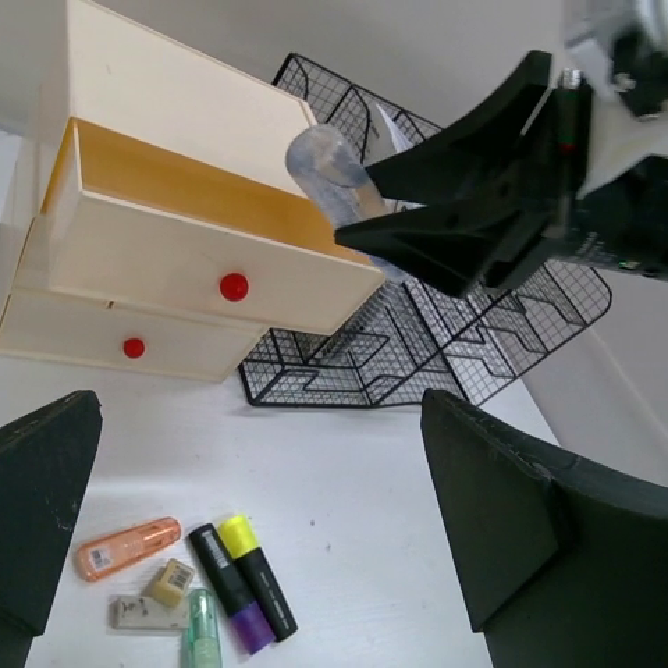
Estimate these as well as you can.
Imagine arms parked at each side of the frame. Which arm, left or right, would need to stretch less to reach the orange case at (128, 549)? Left.
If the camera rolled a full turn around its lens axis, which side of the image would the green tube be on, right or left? Left.
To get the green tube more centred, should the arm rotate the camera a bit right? No.
